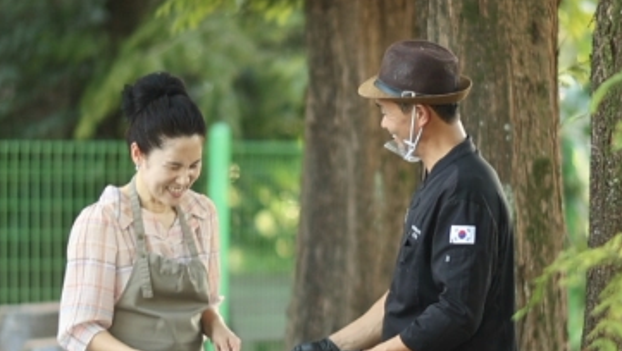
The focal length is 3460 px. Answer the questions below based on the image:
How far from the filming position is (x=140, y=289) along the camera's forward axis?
425 inches

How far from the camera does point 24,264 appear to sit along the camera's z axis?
90.3ft

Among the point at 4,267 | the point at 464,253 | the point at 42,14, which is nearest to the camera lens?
the point at 464,253

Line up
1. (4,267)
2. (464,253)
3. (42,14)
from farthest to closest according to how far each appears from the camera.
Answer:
(42,14) > (4,267) > (464,253)

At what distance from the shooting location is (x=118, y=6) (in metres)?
32.8

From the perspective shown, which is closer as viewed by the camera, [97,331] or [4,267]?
[97,331]

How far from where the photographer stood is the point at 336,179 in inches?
698

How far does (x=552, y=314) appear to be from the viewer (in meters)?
13.7

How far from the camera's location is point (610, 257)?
8092 mm

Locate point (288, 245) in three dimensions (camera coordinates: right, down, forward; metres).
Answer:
(-0.18, 0.56, 27.84)

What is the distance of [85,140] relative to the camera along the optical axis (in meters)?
31.3

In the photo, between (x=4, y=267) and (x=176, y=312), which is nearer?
(x=176, y=312)

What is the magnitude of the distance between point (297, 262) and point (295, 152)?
9.73 meters

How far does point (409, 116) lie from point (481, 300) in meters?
0.67

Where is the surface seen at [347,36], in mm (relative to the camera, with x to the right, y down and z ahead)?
(179, -688, 17188)

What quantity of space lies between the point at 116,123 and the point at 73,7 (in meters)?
1.24

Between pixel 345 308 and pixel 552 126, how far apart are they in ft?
13.0

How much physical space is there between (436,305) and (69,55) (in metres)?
22.7

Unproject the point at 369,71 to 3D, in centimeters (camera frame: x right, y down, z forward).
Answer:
(29, -51, 1703)

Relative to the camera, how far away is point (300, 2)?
61.1 feet

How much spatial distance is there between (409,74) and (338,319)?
7.52 m

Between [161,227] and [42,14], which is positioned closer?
[161,227]

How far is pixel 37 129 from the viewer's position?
33058mm
